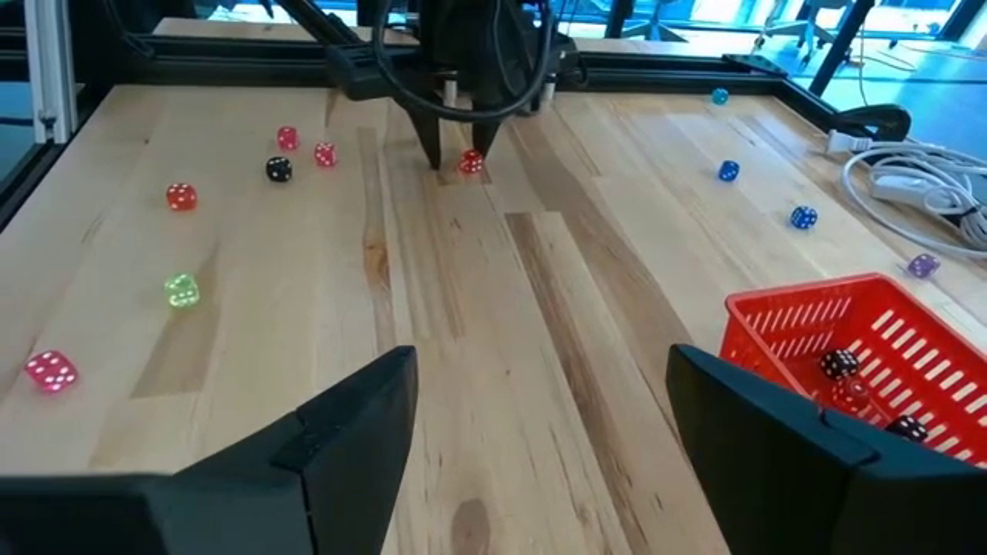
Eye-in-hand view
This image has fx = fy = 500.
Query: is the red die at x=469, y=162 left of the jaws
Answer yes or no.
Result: yes
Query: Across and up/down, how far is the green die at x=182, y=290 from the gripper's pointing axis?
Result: left: 0.188 m; down: 0.047 m
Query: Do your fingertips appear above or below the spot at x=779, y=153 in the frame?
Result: below
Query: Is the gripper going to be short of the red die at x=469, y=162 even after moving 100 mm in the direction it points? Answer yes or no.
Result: yes
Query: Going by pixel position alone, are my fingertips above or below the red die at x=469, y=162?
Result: below
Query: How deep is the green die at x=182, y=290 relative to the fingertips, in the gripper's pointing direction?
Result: approx. 0.157 m
